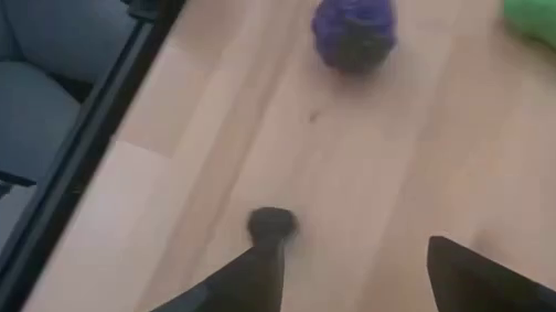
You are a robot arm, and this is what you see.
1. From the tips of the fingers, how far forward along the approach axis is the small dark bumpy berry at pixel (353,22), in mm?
105
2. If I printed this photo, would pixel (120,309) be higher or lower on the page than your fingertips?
lower
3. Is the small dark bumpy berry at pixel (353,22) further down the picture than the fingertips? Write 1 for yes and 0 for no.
0
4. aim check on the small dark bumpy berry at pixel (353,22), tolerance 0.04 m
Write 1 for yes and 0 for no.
0
